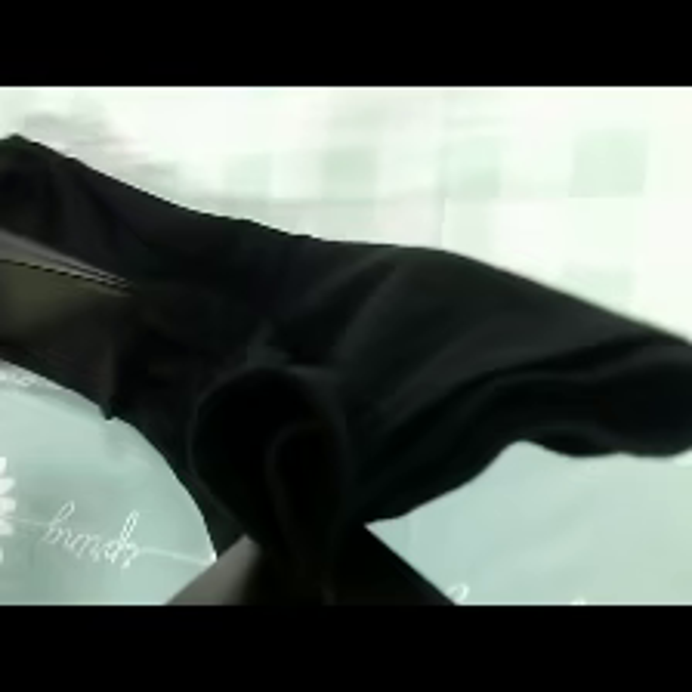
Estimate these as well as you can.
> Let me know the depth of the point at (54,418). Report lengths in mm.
578 millimeters.
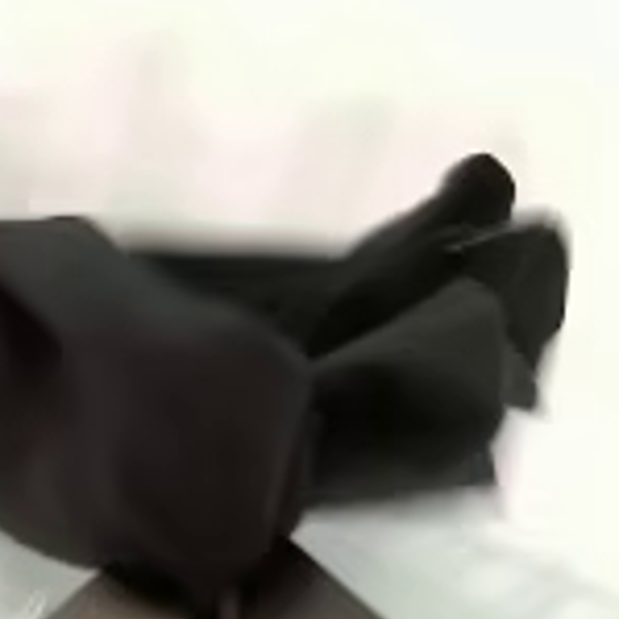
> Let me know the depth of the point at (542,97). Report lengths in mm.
389 millimeters.
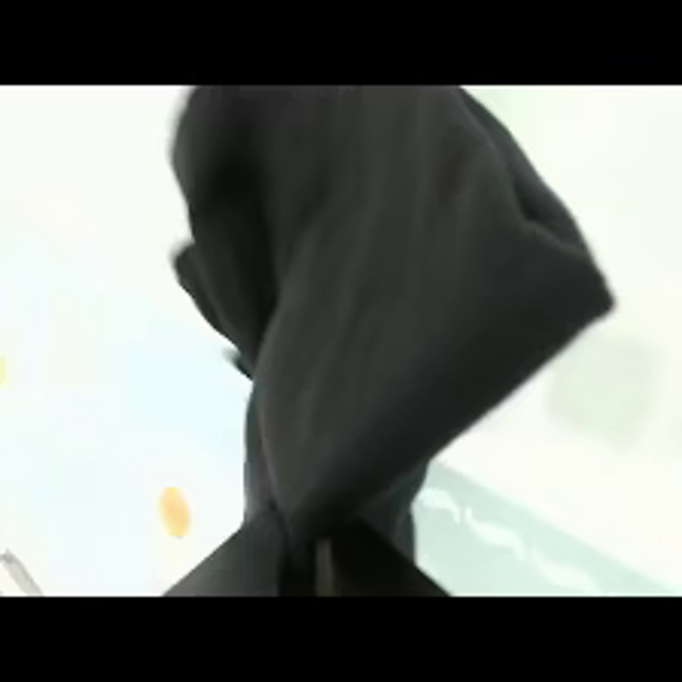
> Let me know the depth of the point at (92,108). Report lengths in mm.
561 millimeters.
